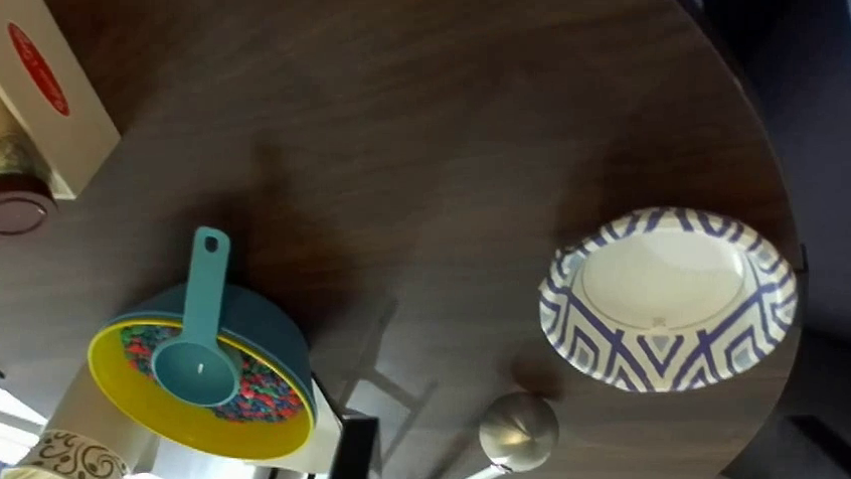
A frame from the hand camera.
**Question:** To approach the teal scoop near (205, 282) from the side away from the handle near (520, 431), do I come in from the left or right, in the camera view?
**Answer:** left

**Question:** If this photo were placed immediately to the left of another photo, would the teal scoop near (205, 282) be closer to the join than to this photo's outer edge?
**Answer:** no

